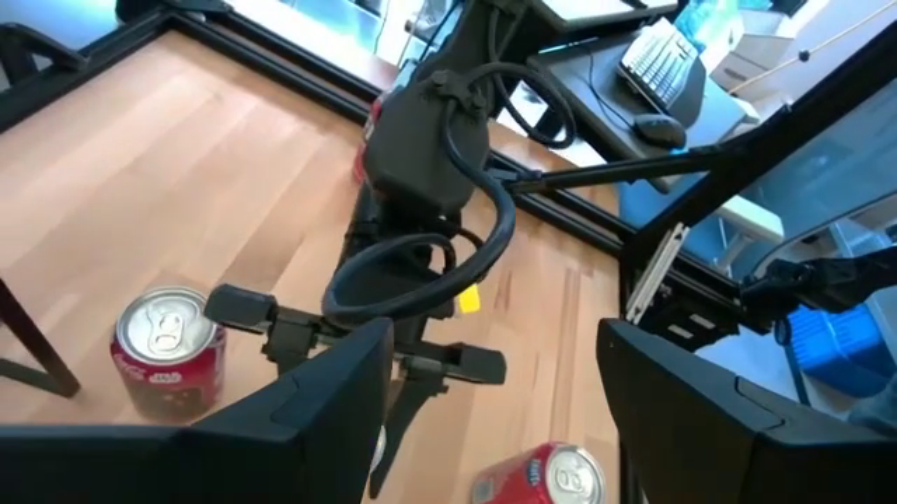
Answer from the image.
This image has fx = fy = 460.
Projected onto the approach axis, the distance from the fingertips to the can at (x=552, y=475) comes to 16.3 cm.
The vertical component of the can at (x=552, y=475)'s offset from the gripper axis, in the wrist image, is 21.1 cm down.
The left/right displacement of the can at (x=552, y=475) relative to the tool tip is 6.4 cm to the right.
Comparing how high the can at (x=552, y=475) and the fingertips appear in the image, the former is lower.
